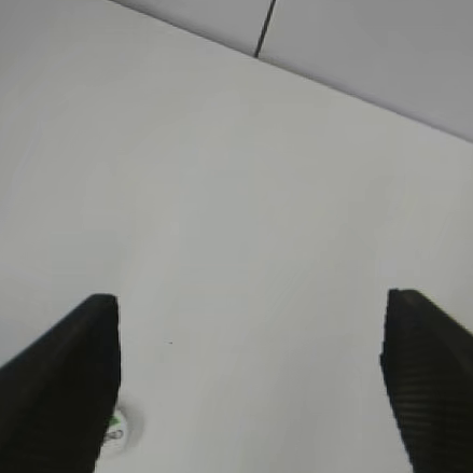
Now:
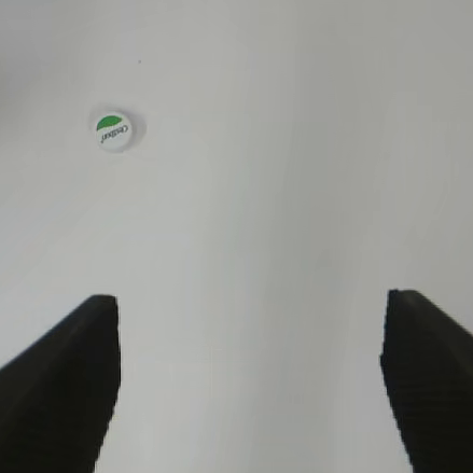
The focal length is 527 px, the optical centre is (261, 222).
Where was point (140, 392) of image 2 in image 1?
out of view
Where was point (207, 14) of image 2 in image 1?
[238, 296]
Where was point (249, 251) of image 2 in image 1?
out of view
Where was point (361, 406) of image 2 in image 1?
out of view
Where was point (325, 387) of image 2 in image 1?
out of view
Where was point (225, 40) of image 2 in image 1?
[253, 330]
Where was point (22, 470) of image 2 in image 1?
on the gripper
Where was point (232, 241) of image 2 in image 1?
out of view
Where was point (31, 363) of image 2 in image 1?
on the gripper
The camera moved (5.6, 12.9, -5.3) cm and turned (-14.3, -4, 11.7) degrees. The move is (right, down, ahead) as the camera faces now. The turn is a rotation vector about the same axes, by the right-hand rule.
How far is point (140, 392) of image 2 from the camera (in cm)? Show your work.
In image 1: out of view, so can't triangulate
Depth by eye ~ 39.4 cm
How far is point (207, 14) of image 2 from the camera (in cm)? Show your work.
In image 1: (238, 296)
Lens distortion: small
Corrected for the turn = (238, 296) rotated by (14.3, 4, -11.7) degrees = (277, 164)
Disparity in y = 164 - 14 = 150 px
Pixels from centre = 164 - 222 = -58 px
Depth = (focal length * move down - pixels from centre * move ahead) / disparity = (527 * 12.9 - (-58) * (-5.3)) / 150 = (6798.3 - 307.4) / 150 = 6490.9 / 150 = 43.3 cm
